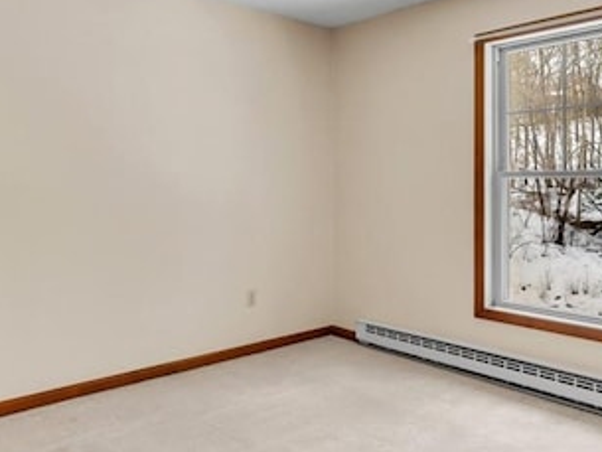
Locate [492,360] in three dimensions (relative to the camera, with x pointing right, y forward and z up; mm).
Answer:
(1158, 3745, -799)

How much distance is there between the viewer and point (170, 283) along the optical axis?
4.07m

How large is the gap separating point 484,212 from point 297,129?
1.59 m

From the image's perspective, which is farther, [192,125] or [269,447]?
[192,125]

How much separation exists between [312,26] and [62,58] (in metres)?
1.99

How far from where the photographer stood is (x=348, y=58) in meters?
4.76

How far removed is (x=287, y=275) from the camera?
472 cm

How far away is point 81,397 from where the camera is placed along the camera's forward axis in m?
3.65

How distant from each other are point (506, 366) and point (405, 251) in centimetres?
108

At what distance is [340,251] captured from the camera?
16.3ft

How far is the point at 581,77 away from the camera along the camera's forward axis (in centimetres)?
344

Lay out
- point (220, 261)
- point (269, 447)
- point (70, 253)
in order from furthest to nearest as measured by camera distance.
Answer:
point (220, 261)
point (70, 253)
point (269, 447)

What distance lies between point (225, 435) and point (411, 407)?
3.24 ft

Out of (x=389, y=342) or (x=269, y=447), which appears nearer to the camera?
(x=269, y=447)

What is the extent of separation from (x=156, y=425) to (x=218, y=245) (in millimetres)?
1380

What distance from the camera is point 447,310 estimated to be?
4.12 m

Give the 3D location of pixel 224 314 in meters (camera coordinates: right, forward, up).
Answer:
(-0.51, 4.36, -0.59)

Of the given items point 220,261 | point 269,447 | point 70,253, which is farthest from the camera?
point 220,261

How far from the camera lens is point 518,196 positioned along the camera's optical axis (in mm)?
3824

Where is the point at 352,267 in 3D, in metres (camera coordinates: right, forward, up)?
(0.41, 4.84, -0.31)

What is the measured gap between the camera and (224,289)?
434 cm

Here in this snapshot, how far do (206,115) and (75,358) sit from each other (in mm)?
1680
